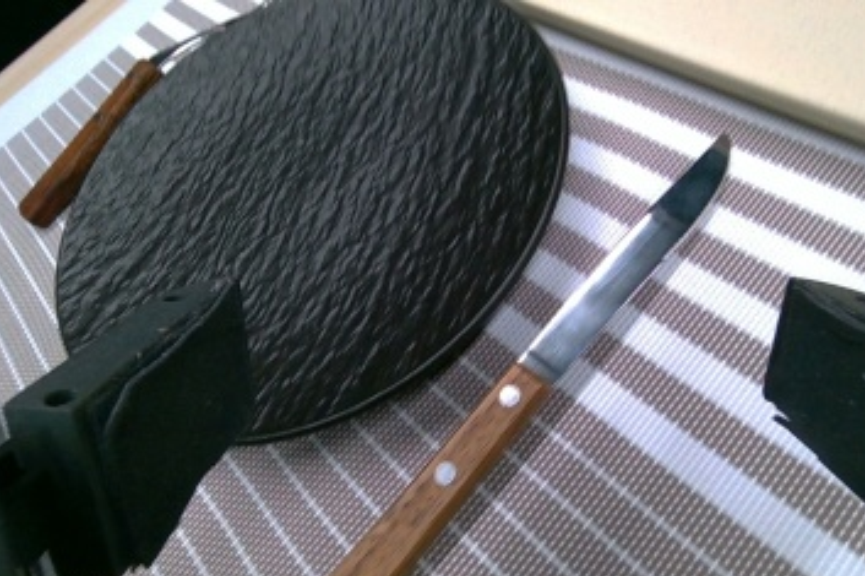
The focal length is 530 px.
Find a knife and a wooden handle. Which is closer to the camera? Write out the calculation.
Knife: at (378, 562), depth: about 13.9 cm
Wooden handle: at (50, 197), depth: about 25.4 cm
Comparison: 13.9 < 25.4
Answer: knife
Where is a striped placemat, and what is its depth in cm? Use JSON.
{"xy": [653, 491], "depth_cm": 14.0}
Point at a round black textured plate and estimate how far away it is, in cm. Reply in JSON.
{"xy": [332, 165], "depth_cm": 21.3}
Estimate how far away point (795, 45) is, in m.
0.19
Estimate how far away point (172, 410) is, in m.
0.07
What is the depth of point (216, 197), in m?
0.22
